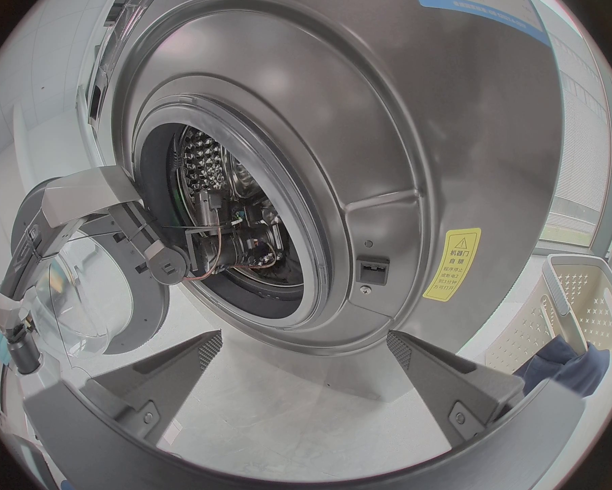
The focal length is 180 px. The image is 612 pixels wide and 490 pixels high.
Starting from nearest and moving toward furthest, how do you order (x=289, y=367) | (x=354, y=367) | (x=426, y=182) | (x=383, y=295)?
(x=426, y=182), (x=383, y=295), (x=354, y=367), (x=289, y=367)

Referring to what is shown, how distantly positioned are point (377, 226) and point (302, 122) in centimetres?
6.6

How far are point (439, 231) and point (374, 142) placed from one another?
0.051 m

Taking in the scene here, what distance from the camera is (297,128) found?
78 millimetres

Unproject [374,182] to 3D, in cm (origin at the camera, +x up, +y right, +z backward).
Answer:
(3.0, 3.3, -7.8)

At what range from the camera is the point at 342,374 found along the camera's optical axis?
26.6 cm

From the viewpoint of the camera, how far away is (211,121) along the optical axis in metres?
0.086

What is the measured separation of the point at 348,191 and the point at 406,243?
0.136 ft

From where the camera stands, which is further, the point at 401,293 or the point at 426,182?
the point at 401,293

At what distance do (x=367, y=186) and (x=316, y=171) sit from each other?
0.028 metres

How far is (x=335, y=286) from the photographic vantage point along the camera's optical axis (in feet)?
0.442

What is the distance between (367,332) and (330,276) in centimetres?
7.7

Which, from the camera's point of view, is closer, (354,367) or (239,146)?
(239,146)

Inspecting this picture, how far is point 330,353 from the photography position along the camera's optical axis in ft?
0.727

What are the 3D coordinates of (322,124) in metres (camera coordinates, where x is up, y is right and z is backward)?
(0.056, 0.008, -0.072)

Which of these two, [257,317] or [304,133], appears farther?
[257,317]

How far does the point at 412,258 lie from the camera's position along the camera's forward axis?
0.295 ft

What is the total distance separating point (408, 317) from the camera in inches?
4.55

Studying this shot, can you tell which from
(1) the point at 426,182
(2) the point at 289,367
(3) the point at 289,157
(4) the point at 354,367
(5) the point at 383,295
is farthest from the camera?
(2) the point at 289,367

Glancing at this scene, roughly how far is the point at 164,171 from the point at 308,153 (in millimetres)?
270

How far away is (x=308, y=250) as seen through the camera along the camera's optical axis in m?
0.120

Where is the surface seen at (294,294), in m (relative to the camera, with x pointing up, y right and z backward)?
(-0.079, -0.017, -0.272)

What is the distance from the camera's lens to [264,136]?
0.086 metres
